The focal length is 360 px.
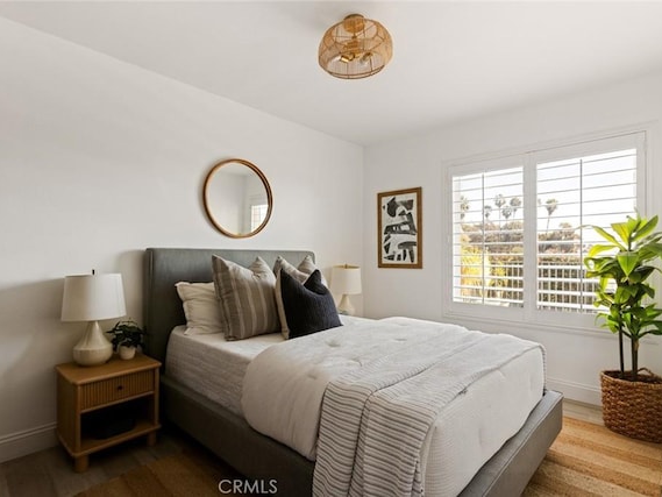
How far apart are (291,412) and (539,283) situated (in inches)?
103

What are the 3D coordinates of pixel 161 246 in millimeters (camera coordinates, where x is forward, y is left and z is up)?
(2616, 1256, 17)

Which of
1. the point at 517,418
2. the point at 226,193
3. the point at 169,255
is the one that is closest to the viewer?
the point at 517,418

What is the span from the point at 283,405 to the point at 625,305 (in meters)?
2.43

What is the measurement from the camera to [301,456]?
4.81 feet

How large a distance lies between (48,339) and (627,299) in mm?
3730

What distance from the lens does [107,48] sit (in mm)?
2277

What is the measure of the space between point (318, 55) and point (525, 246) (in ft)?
7.74

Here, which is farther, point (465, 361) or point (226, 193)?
point (226, 193)

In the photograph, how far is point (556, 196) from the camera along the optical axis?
3107 millimetres

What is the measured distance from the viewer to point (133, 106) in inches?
97.5

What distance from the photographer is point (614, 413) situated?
8.33 feet

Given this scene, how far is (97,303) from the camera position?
1965mm

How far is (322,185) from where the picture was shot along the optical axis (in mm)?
3967

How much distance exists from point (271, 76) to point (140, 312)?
196 cm

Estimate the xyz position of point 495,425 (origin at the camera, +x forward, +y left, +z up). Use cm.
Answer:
(152, -67, -73)

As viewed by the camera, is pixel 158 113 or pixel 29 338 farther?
pixel 158 113

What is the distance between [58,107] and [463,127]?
132 inches

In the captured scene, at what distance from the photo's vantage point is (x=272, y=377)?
1662 mm

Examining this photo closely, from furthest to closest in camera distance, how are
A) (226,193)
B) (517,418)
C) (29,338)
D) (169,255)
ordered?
(226,193)
(169,255)
(29,338)
(517,418)

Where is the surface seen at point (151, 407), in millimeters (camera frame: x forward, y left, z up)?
(2176, 1103, -980)

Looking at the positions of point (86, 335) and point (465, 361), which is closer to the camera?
point (465, 361)

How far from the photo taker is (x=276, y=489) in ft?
5.06
